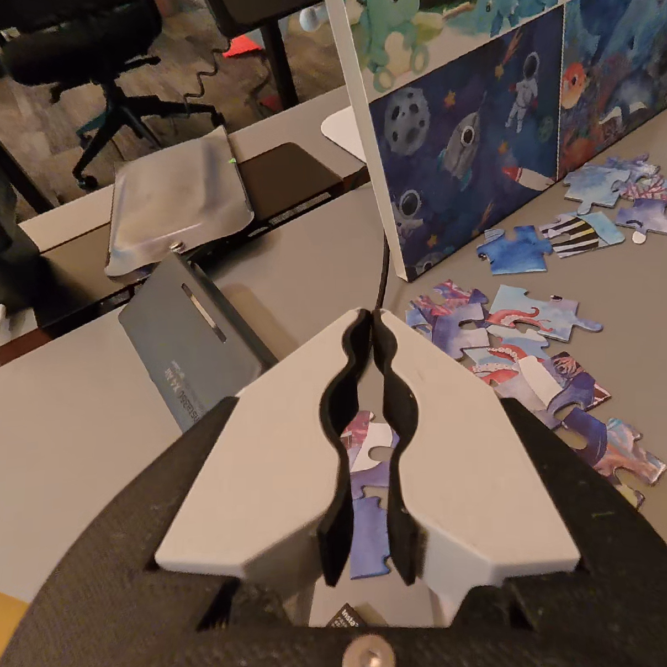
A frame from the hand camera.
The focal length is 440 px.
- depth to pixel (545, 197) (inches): 13
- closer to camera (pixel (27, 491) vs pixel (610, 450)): pixel (610, 450)
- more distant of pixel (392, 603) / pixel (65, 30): pixel (65, 30)
